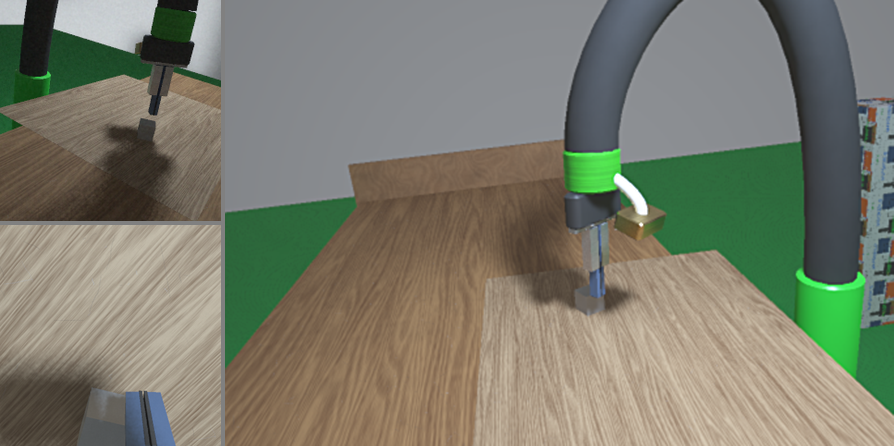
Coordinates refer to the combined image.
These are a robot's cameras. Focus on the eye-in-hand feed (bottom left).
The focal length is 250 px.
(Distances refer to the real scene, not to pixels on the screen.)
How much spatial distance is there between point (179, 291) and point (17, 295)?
0.296ft

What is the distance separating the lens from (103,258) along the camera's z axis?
13.4 centimetres

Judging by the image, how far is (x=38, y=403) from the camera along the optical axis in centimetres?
16.0

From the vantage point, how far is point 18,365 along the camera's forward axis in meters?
0.152

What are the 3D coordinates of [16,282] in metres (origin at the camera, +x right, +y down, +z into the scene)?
(-0.051, -0.029, 0.139)

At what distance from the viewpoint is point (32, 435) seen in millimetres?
166

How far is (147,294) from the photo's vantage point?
0.139m

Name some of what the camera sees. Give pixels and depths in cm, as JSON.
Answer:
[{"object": "cube", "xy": [103, 419], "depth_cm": 12.7}]

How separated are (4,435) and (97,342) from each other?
89 mm

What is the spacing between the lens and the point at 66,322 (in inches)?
5.69

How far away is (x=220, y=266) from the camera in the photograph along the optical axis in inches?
5.26

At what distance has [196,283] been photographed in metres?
0.137

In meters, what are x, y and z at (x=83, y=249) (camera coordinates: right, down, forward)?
(-0.014, -0.045, 0.133)

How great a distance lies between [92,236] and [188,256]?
5.2cm

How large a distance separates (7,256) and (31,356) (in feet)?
0.187
